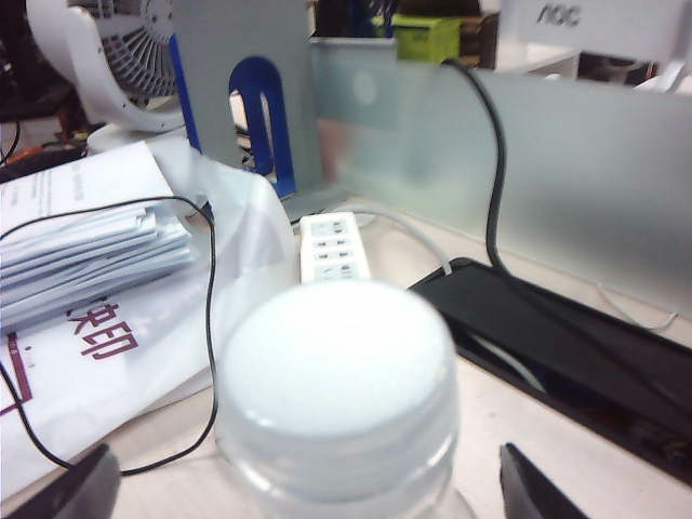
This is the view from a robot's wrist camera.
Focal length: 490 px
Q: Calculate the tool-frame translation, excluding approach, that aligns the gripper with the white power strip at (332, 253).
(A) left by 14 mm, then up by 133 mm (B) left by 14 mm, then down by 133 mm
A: (B) left by 14 mm, then down by 133 mm
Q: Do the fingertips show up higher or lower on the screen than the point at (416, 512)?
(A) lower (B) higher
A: (B) higher
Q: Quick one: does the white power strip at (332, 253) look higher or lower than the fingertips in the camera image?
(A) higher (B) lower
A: (A) higher
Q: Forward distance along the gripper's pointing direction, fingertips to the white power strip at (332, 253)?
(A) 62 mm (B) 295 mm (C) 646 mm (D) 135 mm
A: (B) 295 mm
